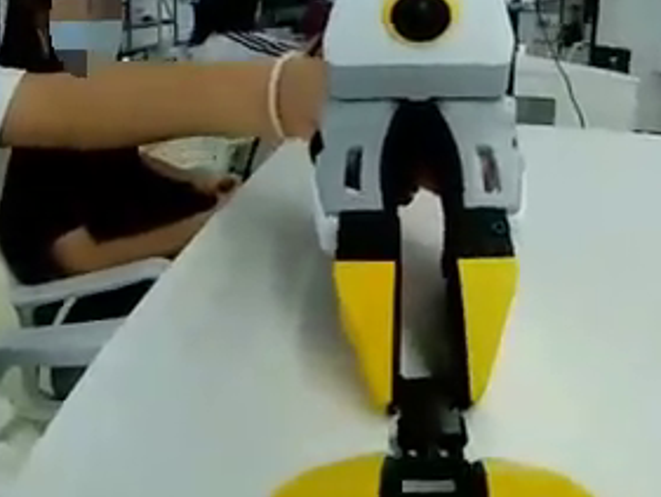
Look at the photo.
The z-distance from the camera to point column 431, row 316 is 201 mm.
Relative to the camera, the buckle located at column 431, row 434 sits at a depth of 132 mm.
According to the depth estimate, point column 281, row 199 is 350 mm from the camera.
